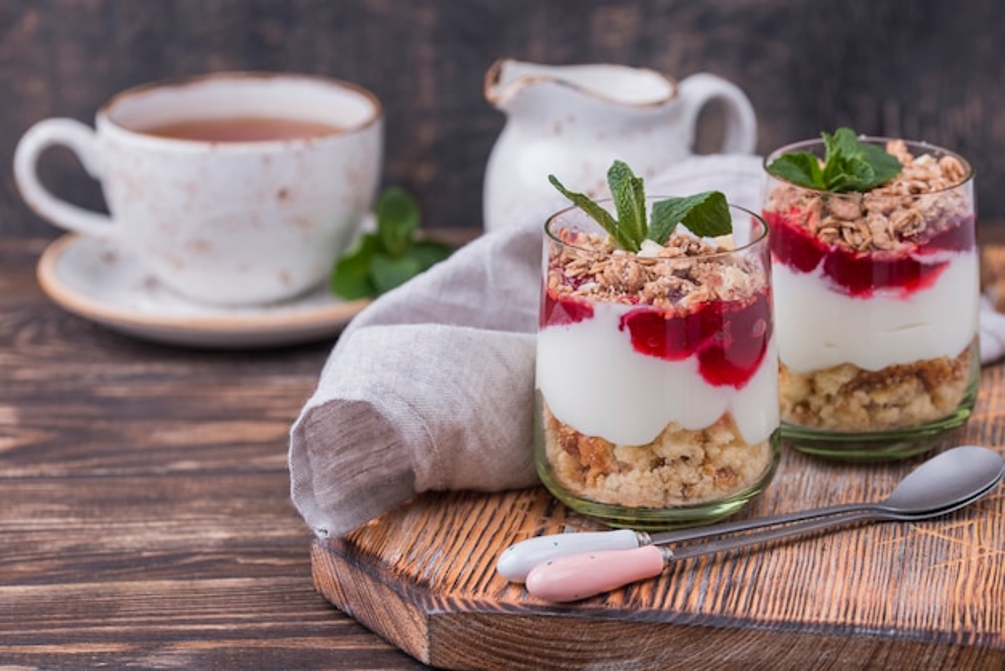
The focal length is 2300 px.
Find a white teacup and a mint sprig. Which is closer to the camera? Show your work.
White teacup: pixel (223, 178), depth ≈ 86.7 cm
Mint sprig: pixel (663, 212), depth ≈ 68.2 cm
Depths: 68.2 < 86.7
Closer: mint sprig
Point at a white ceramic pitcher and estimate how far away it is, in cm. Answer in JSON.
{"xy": [593, 129], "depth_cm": 85.1}
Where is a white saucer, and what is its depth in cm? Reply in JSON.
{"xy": [174, 315], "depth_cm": 86.8}
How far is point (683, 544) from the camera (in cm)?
68.1
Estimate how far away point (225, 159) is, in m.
0.864
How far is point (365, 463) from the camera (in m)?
0.707
